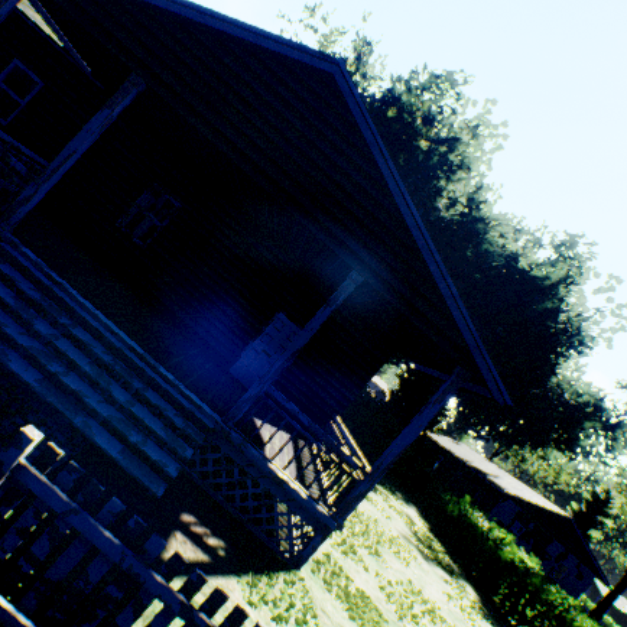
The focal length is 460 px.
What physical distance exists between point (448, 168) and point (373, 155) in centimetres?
4066

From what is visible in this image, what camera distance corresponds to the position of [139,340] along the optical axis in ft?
27.8

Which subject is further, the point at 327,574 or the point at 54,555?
the point at 327,574

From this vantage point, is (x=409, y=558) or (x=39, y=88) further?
(x=409, y=558)

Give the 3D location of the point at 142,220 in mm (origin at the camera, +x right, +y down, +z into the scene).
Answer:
(-7232, -3947, 19140)

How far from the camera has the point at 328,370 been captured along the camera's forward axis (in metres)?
12.9

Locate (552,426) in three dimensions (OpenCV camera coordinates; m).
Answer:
(21.33, 10.10, 42.45)

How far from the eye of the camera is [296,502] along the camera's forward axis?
796 cm

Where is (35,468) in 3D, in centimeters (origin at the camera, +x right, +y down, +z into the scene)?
(-194, 108, 316)

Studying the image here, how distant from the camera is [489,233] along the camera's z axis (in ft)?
133

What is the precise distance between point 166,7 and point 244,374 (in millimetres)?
8583

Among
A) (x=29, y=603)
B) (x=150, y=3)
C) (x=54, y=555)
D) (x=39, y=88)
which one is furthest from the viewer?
(x=39, y=88)

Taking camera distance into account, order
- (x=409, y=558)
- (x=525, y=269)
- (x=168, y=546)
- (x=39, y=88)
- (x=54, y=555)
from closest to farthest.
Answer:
(x=54, y=555), (x=168, y=546), (x=39, y=88), (x=409, y=558), (x=525, y=269)

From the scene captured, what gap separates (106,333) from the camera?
24.2ft

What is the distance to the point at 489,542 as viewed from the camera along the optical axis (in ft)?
73.5

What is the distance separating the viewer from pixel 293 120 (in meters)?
7.85

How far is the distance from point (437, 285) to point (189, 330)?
7.44m

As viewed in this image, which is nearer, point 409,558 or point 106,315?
point 106,315

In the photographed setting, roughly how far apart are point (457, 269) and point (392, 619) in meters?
34.5

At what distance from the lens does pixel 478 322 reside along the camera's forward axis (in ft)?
134

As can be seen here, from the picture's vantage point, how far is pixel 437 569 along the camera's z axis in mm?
17068

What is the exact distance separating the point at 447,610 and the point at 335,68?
14094 millimetres

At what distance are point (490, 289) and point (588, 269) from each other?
8023 mm
